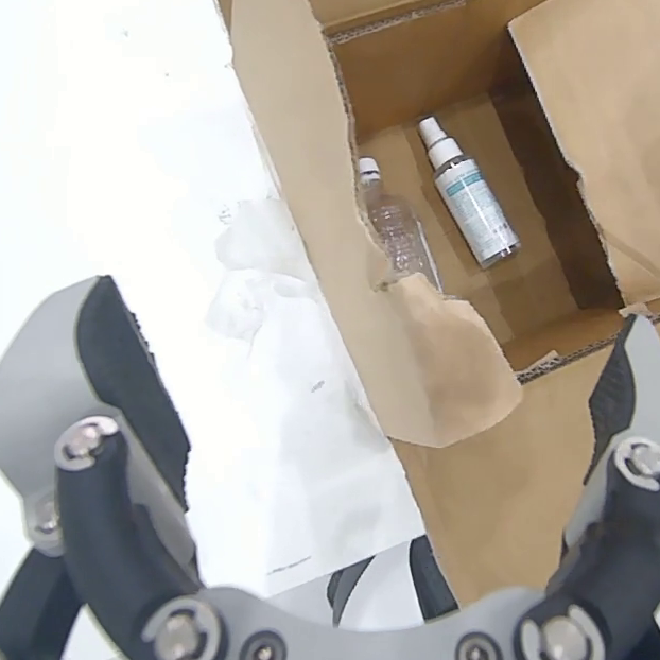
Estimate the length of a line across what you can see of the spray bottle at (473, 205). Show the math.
Physical span ≈ 14.3 cm
Edge pixels: (425, 119), (502, 258)
Span in the image = √((502 − 425)² + (258 − 119)²) = 159 px
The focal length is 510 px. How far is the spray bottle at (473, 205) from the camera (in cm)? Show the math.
Depth = focal length × physical span / span in the image = 510 × 14.3 / 159 = 45.9 cm
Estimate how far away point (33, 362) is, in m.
0.09
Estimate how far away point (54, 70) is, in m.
0.43
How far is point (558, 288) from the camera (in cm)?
45.9
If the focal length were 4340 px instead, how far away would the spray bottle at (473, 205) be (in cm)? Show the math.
Depth = focal length × physical span / span in the image = 4340 × 14.3 / 159 = 390.3 cm
